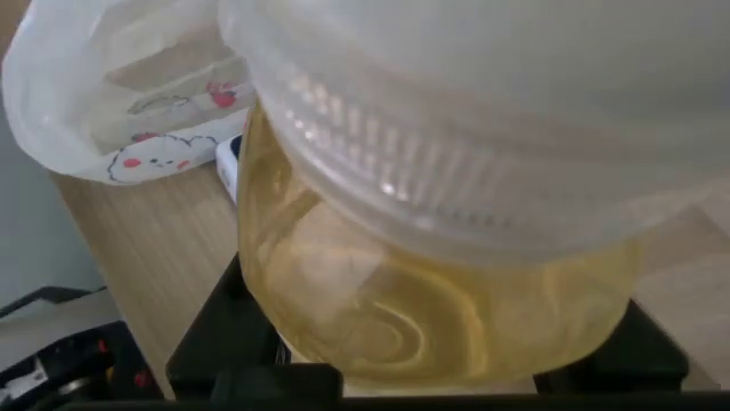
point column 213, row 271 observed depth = 37.4 centimeters
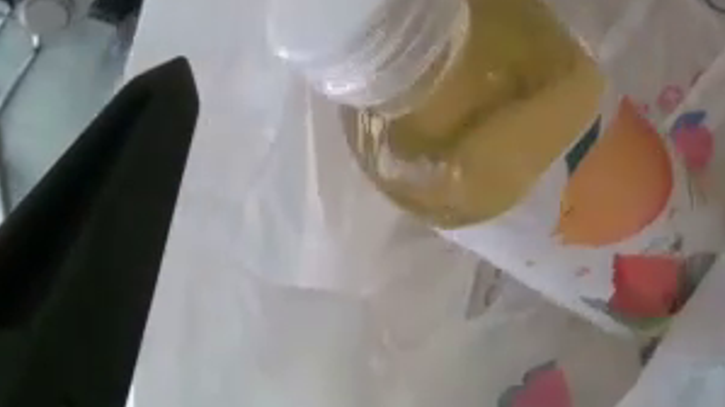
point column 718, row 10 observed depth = 27.9 centimeters
